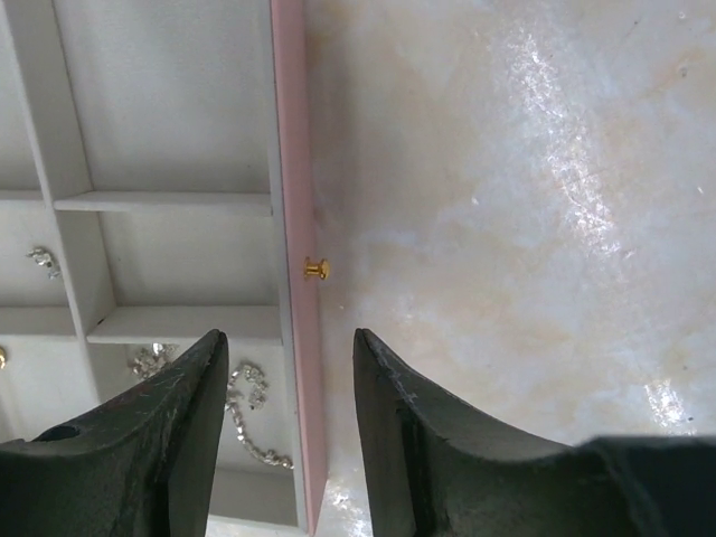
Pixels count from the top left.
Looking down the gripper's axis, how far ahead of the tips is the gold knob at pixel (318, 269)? 2.9 centimetres
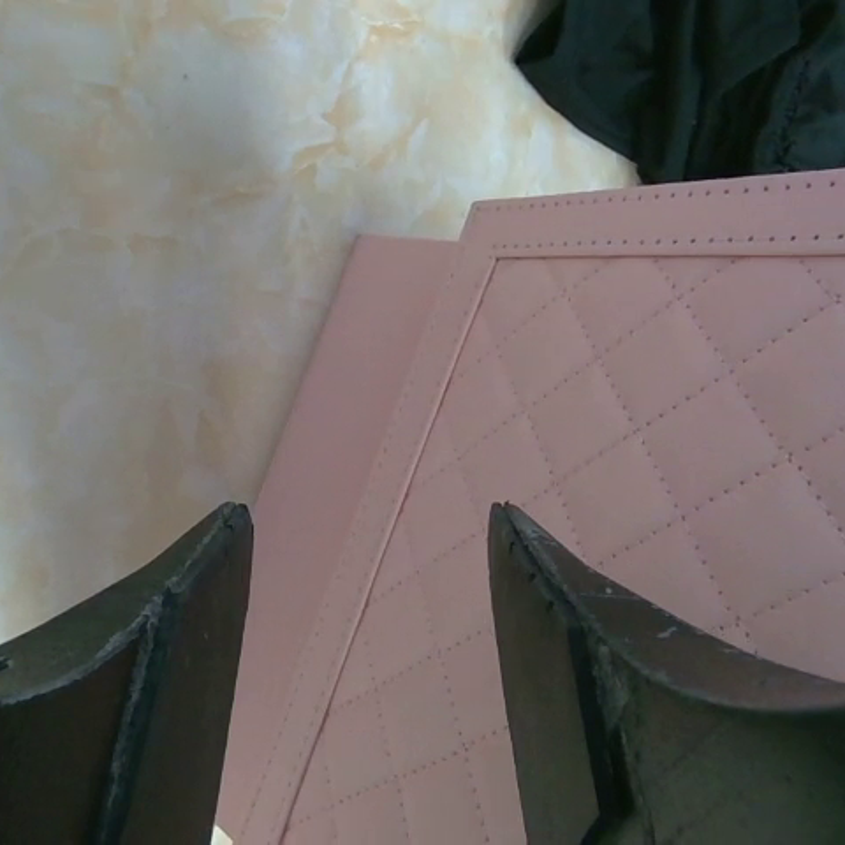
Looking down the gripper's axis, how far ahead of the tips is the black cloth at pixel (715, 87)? 34.6 centimetres
